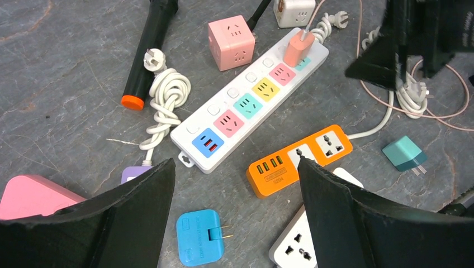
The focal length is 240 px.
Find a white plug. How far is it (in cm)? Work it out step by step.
Pixel: (153, 58)
Edge pixels: (155, 48), (155, 72)
Size in pixels = 72 - 48 = 24 px
Physical size ≈ 3.6 cm
Distance from the camera = focal length × physical size / size in pixels = 240 × 3.6 / 24 = 36.0 cm
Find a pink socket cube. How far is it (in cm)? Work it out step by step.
Pixel: (231, 37)
Edge pixels: (225, 19), (239, 65)
Size in pixels = √((239 - 225)² + (65 - 19)²) = 48 px
Physical size ≈ 7.6 cm
Distance from the camera = focal length × physical size / size in pixels = 240 × 7.6 / 48 = 38.0 cm
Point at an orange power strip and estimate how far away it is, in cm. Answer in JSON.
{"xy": [272, 172], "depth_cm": 33.3}
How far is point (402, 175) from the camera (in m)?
0.382
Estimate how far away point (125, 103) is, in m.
0.360
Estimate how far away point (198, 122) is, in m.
0.352
